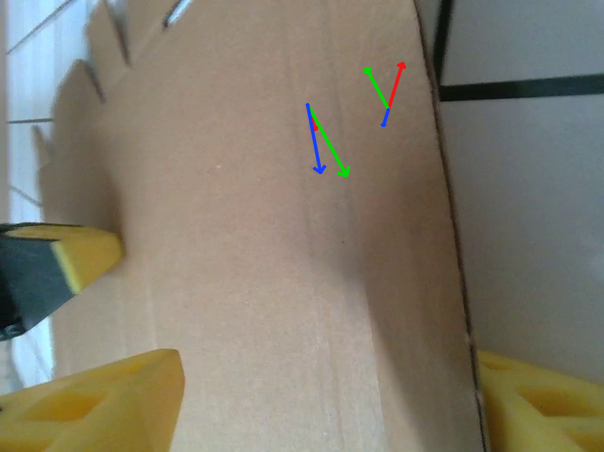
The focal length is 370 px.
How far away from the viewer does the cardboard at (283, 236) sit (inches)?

~5.5 inches

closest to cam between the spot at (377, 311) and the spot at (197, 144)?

The spot at (377, 311)

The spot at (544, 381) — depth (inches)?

~2.8 inches

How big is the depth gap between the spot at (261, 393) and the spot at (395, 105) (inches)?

~1.9 inches

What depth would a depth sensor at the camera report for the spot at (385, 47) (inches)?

~4.1 inches

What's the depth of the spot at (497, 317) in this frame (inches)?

~3.5 inches

